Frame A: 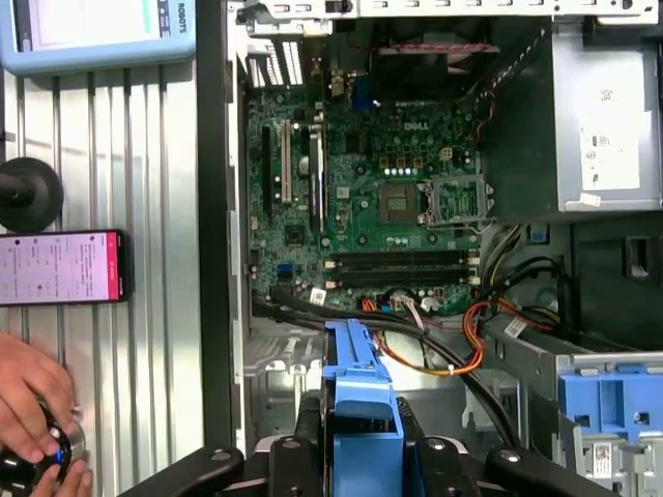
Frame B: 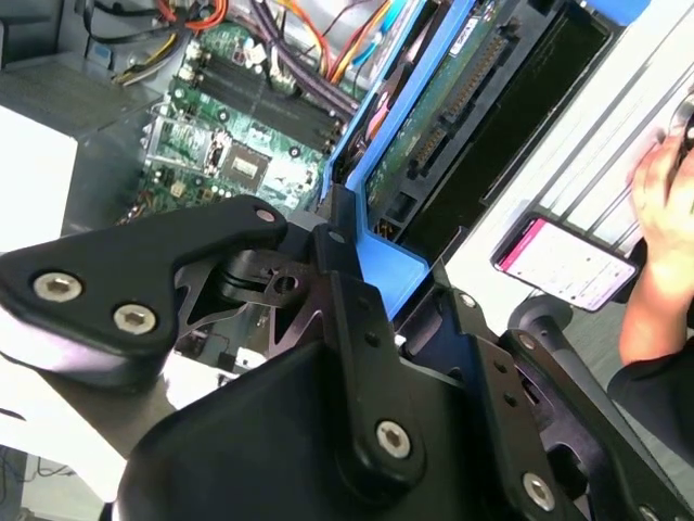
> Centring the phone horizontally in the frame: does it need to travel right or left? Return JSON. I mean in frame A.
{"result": "right"}
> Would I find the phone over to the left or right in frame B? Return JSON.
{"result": "right"}
